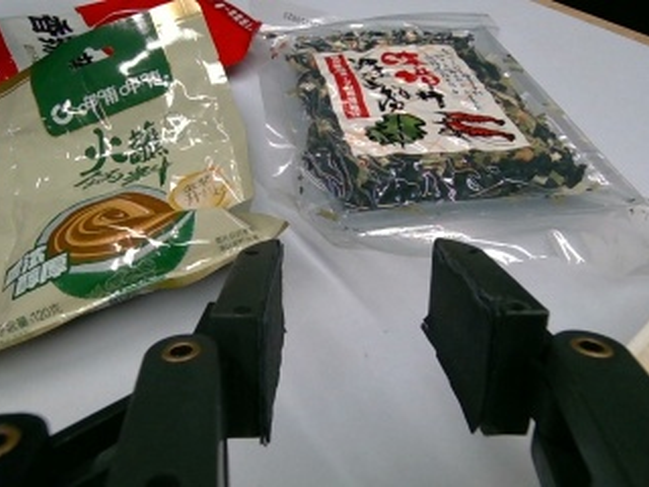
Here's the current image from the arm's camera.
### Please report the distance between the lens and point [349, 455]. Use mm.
144 mm

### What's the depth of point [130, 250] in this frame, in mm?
173 mm

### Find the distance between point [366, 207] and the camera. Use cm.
19.9 cm

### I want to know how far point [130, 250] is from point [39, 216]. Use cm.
6.1 cm

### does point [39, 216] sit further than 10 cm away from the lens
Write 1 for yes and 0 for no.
1

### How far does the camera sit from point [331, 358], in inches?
6.6 in

